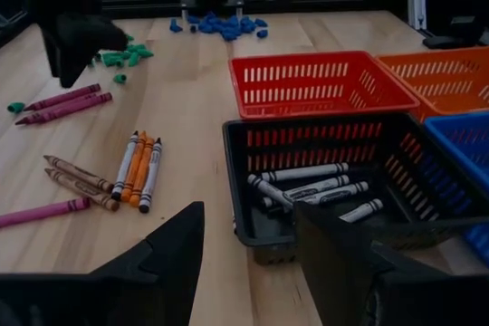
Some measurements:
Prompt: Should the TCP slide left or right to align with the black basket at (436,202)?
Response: right

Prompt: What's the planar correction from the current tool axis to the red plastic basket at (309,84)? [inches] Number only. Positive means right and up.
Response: (3.2, 1.1)

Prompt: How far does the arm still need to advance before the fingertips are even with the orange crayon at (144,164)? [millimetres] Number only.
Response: 159

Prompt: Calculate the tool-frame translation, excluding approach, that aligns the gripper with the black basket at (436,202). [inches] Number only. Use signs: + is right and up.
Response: (5.5, -1.6)

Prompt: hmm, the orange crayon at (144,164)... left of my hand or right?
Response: left

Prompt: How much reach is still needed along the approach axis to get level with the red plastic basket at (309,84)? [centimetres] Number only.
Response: 25.0

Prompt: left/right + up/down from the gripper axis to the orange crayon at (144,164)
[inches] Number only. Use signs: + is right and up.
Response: (-3.5, -1.4)

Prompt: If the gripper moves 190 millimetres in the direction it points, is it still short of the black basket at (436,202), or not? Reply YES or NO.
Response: NO

